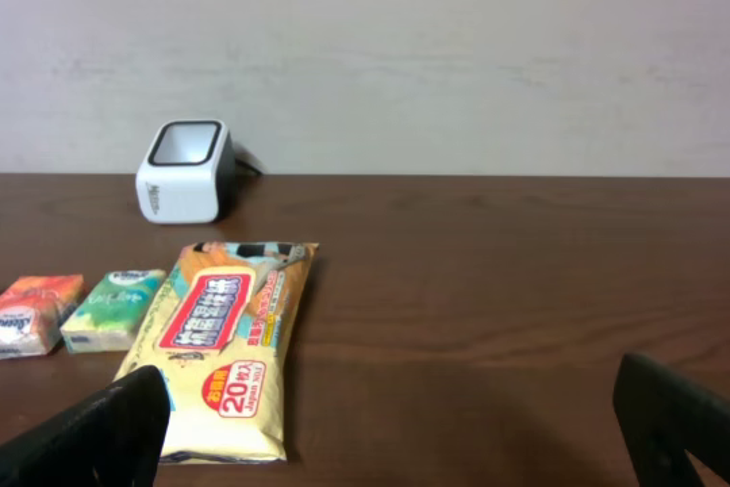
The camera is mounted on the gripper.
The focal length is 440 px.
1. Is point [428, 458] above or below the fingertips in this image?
below
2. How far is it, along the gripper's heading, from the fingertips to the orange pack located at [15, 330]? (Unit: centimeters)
18.2 cm
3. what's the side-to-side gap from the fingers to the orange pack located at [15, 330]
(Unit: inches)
10.4 in to the left
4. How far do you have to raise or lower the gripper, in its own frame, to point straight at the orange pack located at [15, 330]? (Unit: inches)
4.5 in down
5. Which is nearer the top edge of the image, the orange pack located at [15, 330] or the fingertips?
the orange pack located at [15, 330]
